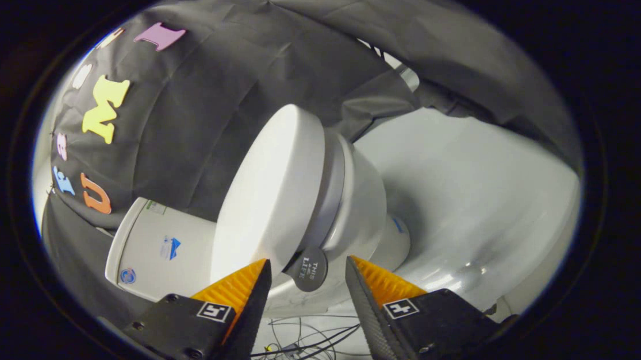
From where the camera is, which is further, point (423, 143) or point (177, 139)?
point (177, 139)

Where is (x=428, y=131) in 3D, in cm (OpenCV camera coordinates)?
(38.1, -19.9, 54.9)

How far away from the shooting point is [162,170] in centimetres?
73.7

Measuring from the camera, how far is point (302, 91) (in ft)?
2.640

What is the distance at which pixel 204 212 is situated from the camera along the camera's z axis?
1.035 meters

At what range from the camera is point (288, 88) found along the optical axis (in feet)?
2.562

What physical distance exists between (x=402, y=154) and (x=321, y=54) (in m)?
0.603

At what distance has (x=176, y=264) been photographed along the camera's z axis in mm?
329

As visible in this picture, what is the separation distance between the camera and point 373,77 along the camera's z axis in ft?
2.298

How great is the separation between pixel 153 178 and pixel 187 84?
2.057ft

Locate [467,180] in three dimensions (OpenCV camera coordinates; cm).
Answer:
(37.5, -0.5, 35.7)

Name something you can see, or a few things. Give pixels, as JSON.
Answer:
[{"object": "tank", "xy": [158, 250]}, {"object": "closed toilet lid", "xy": [269, 189]}]

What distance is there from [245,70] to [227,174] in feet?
2.133

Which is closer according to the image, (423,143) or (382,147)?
(423,143)

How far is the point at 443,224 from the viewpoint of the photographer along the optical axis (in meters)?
0.357

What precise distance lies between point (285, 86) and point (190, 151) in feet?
2.004

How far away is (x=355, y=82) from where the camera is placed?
74.6cm

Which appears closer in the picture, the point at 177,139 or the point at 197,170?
the point at 177,139
